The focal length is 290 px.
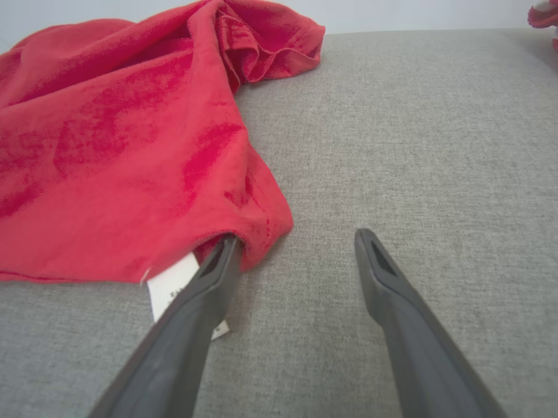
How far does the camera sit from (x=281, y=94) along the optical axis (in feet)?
0.69

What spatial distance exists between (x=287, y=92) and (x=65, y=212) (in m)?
0.16

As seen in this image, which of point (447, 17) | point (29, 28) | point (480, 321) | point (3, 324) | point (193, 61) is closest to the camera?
point (480, 321)

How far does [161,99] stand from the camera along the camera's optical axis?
18.3 cm

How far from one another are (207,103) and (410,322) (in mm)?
141

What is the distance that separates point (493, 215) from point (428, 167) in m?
0.04

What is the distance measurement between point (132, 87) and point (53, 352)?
146 mm

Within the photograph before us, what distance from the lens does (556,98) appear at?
0.535ft

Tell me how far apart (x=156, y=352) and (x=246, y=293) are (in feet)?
0.17

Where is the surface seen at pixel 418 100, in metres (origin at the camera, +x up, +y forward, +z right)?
(0.071, 0.181, 0.091)

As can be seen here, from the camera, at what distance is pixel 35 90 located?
0.19 metres

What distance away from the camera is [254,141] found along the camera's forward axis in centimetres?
17.6

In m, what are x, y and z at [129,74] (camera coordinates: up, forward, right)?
(0.081, 0.182, -0.089)

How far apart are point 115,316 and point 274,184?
9.0 centimetres

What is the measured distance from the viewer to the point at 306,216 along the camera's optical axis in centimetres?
13.3

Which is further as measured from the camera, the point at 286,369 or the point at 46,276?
the point at 46,276

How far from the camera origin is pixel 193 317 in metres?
0.07

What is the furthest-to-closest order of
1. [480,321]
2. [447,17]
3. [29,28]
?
[29,28] > [447,17] > [480,321]

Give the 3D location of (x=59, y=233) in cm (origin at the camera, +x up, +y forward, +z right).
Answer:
(-1.2, 14.7, -10.8)

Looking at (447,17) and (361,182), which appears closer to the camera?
(361,182)

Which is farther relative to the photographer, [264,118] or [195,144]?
[264,118]

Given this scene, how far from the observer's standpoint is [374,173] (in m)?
0.14

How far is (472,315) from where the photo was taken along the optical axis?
91 millimetres
